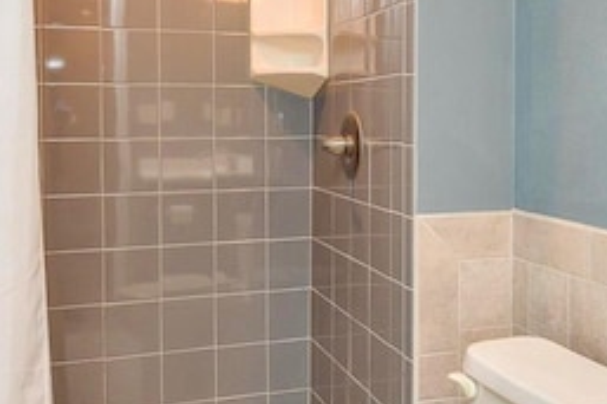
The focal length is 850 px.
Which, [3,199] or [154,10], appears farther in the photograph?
[154,10]

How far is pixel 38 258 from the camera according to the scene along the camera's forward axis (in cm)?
146

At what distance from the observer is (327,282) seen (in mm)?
2484

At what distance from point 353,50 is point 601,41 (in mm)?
818

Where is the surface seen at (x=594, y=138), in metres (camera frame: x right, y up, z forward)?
(0.52, 0.12, 1.47)

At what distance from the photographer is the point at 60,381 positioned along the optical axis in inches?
99.6

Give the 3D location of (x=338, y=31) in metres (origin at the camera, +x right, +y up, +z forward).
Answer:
(0.10, 0.45, 2.27)

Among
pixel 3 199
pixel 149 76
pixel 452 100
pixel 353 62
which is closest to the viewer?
pixel 3 199

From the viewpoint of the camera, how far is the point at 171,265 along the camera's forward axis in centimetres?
259

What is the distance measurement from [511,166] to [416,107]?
243mm

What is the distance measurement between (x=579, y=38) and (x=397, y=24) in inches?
17.5

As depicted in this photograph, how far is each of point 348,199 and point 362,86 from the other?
0.32m

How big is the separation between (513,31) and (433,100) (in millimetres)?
236

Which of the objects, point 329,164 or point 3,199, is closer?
point 3,199

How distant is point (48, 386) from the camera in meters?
1.47

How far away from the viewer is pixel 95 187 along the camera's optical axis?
2532mm

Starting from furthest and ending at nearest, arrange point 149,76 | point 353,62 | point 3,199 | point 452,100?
point 149,76, point 353,62, point 452,100, point 3,199

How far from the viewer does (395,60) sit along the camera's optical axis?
1.85m

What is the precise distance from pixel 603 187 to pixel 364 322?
83 cm

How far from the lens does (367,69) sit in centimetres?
205

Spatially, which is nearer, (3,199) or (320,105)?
(3,199)

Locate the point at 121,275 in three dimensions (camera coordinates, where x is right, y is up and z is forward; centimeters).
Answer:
(-50, -21, 256)

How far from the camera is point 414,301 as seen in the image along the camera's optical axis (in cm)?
176
